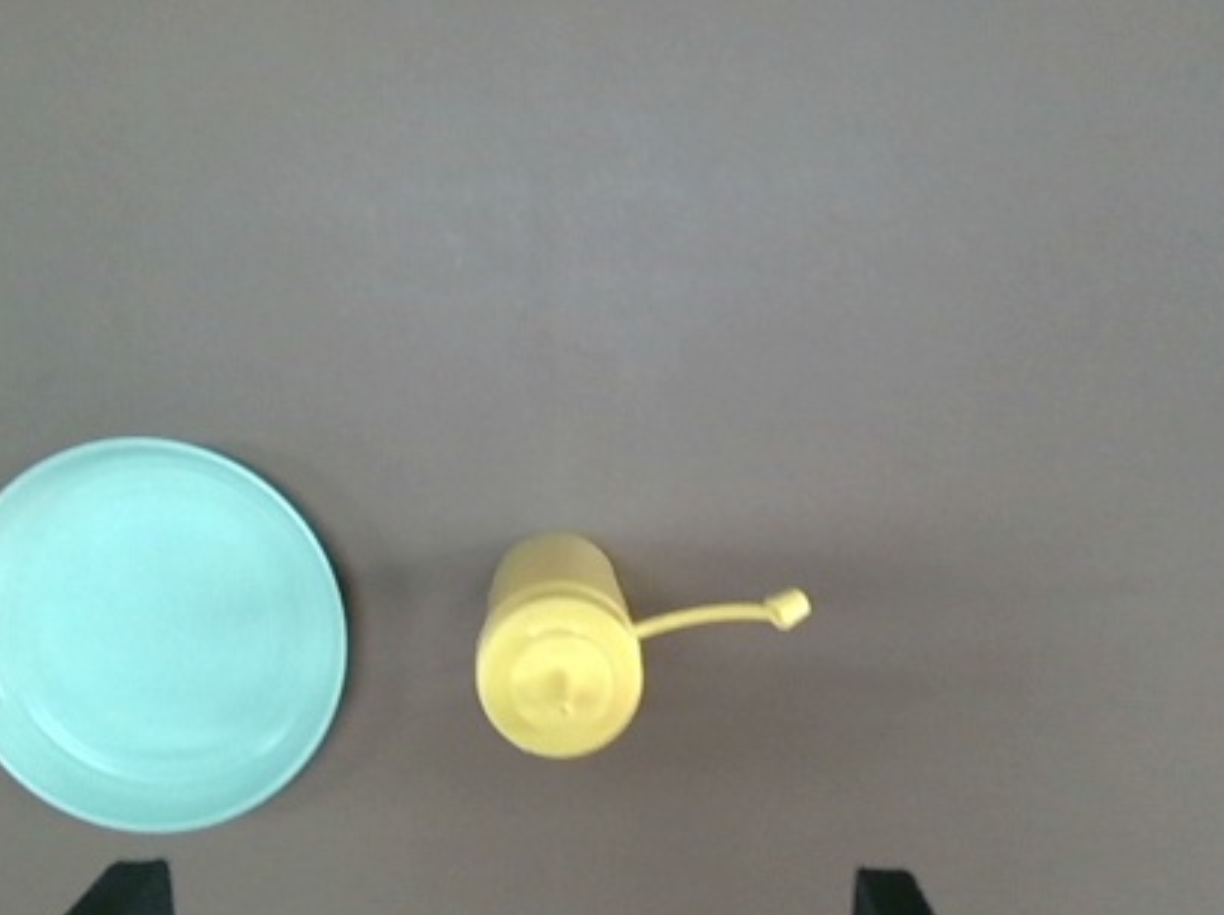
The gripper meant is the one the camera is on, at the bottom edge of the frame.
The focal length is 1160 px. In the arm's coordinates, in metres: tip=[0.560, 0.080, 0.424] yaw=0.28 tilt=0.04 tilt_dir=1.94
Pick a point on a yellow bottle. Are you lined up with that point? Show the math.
Yellow bottle: pixel (555, 668)
Where the gripper would land: (571, 552)
Offset right in the image ≈ -0.004 m
Offset up in the image ≈ -0.029 m
Image right, in the arm's axes = (cos(yaw), sin(yaw)) = (cos(0.28), sin(0.28)) = (0.961, 0.276)
Image up, in the arm's axes = (-sin(yaw), cos(yaw)) = (-0.276, 0.961)
Move = offset right × image right + offset up × image up = -0.004 × (0.961, 0.276) + (-0.029) × (-0.276, 0.961) = (0.004, -0.029) m
Goal = tip + move = (0.560, 0.080) + (0.004, -0.029) = (0.564, 0.051) m
Length of the move = √(0.004² + (-0.029)²) = 0.029 m
Lined up (within 0.02 m)? 0.029 ≥ 0.02, so no
